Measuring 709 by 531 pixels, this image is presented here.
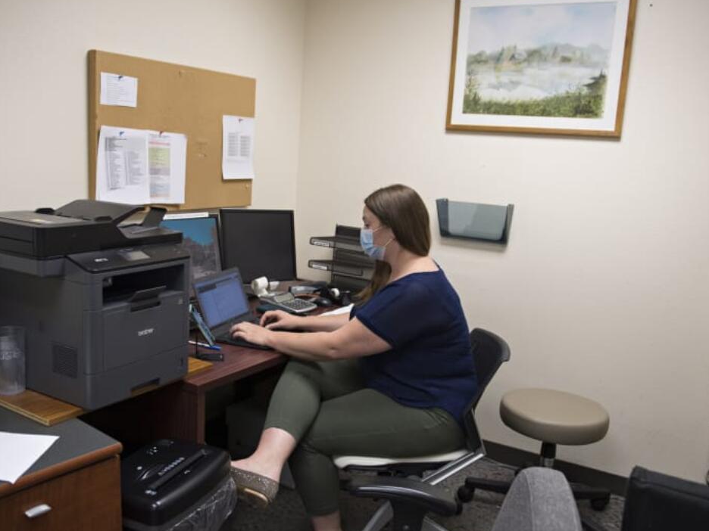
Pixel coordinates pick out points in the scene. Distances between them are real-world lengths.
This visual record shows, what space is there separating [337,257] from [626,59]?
1553 millimetres

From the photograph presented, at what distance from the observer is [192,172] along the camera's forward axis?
8.90 ft

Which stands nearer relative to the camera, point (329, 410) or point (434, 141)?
point (329, 410)

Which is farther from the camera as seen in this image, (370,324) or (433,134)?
(433,134)

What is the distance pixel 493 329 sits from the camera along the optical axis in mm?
2967

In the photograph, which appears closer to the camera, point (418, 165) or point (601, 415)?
point (601, 415)

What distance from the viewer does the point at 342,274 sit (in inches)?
122

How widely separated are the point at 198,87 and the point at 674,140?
1985 millimetres

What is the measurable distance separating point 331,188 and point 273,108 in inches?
19.7

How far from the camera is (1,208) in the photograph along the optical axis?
6.75 ft

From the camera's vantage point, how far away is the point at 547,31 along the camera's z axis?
2.71 meters

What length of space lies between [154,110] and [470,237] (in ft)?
4.92

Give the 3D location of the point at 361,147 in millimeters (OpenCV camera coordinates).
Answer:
(38, -601, 3209)

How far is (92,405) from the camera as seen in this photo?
1589 millimetres

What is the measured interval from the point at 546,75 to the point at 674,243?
904 millimetres

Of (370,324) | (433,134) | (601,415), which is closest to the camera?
(370,324)

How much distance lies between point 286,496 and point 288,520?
0.18 m

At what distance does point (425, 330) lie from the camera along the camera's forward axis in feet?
6.74

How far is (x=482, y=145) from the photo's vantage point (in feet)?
9.52

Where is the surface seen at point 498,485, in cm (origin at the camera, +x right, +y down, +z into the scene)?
(61, 92, 259)

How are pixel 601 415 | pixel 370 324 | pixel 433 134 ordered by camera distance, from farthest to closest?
pixel 433 134 → pixel 601 415 → pixel 370 324

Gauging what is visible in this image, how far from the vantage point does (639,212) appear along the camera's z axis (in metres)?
2.62

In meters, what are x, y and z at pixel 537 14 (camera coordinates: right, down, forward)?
(0.79, -1.09, 2.73)
